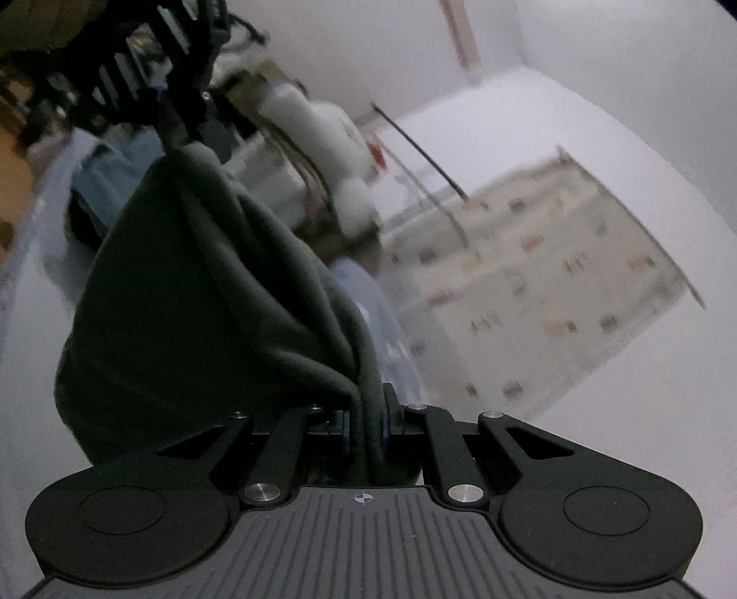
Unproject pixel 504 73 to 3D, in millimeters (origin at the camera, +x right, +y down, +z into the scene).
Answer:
(1068, -1787, 2022)

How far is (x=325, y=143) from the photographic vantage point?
53.21 inches

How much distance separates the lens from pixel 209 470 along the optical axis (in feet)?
0.196

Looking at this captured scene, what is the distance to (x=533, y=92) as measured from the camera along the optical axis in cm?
184.4

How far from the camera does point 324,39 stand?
5.211 ft

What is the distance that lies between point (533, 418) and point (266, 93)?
176.1 centimetres

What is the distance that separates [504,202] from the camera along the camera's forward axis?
1.674 m

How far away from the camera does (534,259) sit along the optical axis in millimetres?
1525

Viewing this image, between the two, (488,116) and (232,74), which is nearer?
(232,74)

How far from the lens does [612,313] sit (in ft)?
4.241

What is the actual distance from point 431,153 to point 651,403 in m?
1.812

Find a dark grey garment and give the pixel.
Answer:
(194, 295)

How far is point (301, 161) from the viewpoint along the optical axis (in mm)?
1375

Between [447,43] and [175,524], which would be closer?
[175,524]

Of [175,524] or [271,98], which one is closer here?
[175,524]

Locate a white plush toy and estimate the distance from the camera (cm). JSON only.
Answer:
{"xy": [323, 134], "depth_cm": 132.5}

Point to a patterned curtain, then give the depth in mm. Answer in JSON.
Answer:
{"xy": [544, 286], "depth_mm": 1473}

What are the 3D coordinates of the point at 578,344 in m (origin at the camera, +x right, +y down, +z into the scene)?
(0.966, 0.163, 1.337)

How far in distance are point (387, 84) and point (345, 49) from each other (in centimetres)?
37.4
